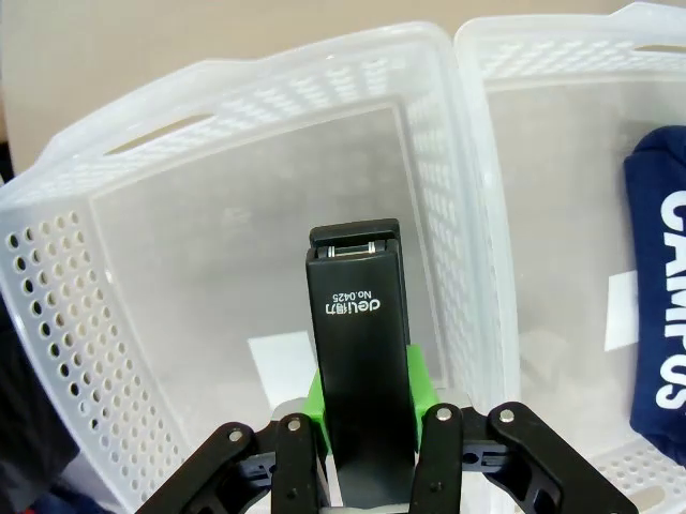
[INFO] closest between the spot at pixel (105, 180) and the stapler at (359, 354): The stapler at (359, 354).
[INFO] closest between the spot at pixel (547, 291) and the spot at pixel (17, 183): The spot at pixel (17, 183).
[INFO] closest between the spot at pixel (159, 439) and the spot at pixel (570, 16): The spot at pixel (570, 16).
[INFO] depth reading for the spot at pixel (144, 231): 20 centimetres.
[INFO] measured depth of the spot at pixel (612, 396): 21 centimetres.
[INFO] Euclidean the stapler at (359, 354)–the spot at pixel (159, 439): 19 centimetres.
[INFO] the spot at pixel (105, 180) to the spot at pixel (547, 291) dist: 25 centimetres.
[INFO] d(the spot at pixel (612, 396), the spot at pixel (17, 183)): 35 centimetres.
